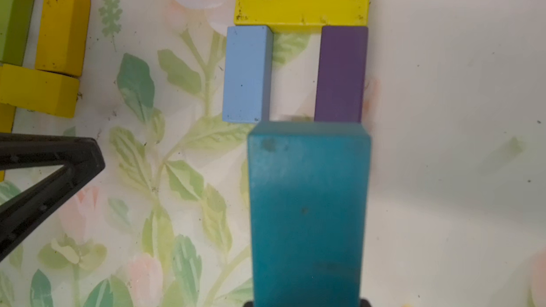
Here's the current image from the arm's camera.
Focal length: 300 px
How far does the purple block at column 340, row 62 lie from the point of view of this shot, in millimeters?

183 millimeters

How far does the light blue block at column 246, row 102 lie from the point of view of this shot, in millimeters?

194 millimeters

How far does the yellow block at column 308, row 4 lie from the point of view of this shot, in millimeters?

188 millimeters

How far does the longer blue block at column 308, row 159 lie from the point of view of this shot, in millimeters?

68 millimeters

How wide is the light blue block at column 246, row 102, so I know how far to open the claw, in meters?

0.031 meters

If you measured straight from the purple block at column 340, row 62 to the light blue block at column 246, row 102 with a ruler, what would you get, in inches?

2.6 inches

